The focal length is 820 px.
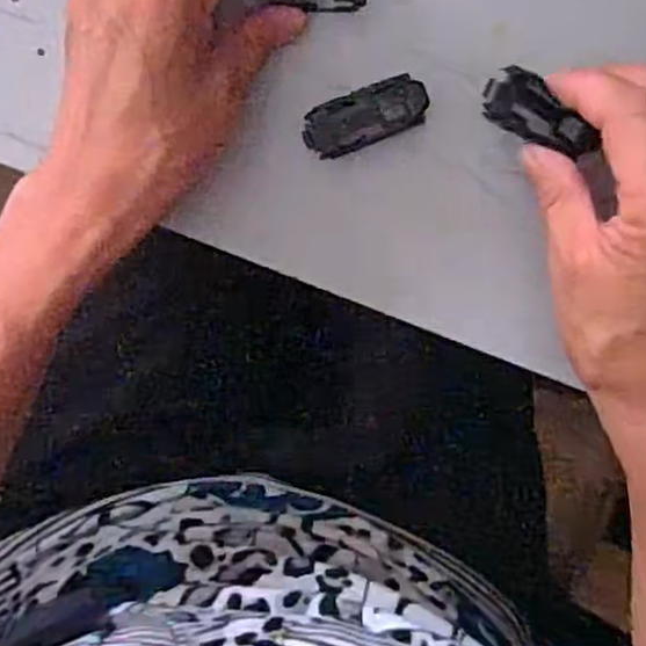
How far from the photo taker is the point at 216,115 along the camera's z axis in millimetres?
284

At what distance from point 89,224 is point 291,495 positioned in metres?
0.209

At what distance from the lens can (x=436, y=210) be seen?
0.340 metres

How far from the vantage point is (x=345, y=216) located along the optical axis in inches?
13.43

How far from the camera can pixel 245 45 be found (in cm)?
28.8

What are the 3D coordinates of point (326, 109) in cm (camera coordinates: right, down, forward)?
(0.1, -8.6, 31.7)

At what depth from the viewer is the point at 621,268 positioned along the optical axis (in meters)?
0.277

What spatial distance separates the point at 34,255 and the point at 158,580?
6.55 inches

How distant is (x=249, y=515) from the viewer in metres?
0.412

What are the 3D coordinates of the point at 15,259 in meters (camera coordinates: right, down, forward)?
(-0.110, -0.024, 0.288)

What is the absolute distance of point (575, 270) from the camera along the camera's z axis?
0.289 metres

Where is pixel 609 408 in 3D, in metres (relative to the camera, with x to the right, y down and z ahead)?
(0.105, 0.030, 0.310)

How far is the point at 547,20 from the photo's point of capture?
0.331 metres

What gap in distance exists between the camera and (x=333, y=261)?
34.5 centimetres
